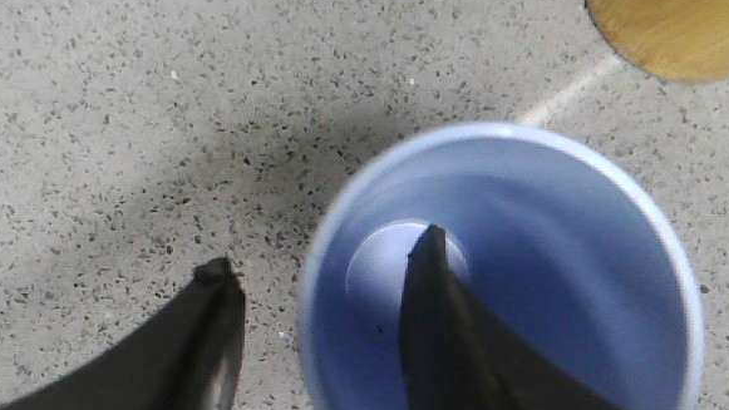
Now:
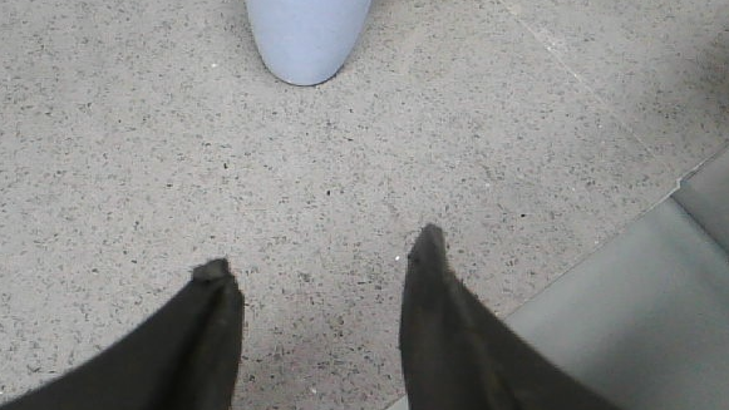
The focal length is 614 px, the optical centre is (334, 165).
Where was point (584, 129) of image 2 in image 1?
out of view
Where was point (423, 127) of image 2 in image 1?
out of view
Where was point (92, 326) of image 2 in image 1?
out of view
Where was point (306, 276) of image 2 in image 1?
out of view
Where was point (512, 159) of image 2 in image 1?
out of view
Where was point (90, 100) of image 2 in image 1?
out of view
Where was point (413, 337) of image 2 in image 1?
on the gripper
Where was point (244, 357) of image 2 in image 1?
out of view
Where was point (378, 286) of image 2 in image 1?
out of view
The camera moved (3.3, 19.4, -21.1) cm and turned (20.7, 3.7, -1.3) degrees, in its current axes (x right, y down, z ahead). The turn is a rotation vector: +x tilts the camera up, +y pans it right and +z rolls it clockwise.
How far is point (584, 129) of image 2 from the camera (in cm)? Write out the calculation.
In image 1: out of view, so can't triangulate
Depth by eye ~ 39.7 cm
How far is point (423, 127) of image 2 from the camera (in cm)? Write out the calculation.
In image 1: out of view, so can't triangulate
Depth by eye ~ 38.5 cm
